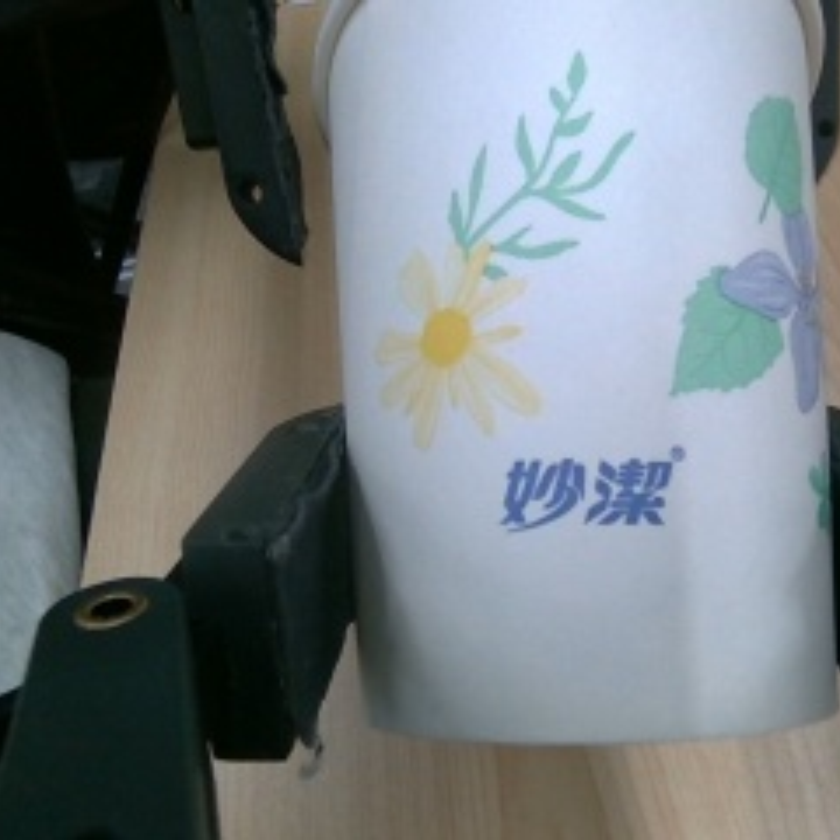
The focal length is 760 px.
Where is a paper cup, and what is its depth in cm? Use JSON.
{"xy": [572, 148], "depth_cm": 7.4}
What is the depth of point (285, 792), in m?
0.185
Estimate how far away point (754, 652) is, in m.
0.075
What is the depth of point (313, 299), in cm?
27.9
